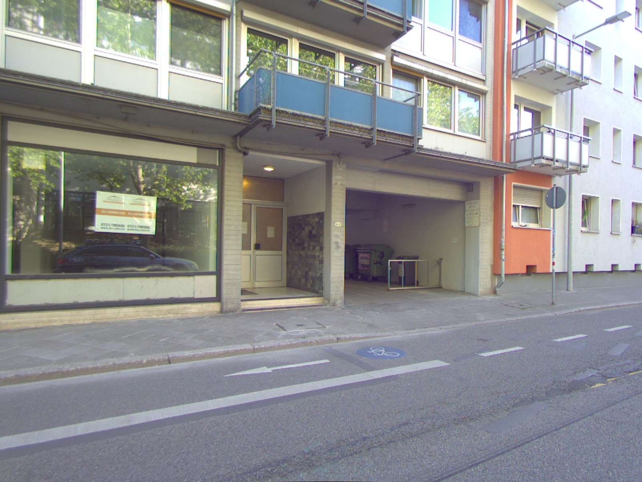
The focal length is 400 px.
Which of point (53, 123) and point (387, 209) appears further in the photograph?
point (387, 209)

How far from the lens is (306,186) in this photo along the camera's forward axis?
10.4 metres

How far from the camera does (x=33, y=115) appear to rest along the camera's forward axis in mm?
6778

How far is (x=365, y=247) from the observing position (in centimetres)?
1525

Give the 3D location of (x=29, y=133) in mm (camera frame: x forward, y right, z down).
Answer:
(6738, -4872, -1723)

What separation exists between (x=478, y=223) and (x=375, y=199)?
17.4 feet

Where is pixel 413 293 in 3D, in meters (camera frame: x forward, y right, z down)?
(11.09, 2.63, 1.43)

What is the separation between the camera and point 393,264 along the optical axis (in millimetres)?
15696

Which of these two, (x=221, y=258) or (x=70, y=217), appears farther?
(x=70, y=217)

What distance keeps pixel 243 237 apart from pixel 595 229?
1336cm

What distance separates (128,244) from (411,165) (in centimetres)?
1546

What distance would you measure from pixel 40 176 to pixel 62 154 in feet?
15.1

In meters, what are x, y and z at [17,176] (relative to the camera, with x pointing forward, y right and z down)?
(10.76, -8.12, -1.66)

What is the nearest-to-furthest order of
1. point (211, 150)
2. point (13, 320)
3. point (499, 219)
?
point (13, 320)
point (211, 150)
point (499, 219)

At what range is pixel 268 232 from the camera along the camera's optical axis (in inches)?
447

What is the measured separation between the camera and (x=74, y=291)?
7.05 meters

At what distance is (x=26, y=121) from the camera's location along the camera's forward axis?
6723 mm

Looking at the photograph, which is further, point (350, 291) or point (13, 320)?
point (350, 291)

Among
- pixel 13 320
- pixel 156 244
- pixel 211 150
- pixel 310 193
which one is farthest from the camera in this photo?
pixel 156 244

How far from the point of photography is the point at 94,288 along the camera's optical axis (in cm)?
720

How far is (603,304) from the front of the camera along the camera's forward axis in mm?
10897

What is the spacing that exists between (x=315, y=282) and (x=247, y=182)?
3.45 metres

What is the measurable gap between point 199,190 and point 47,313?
3.86 m
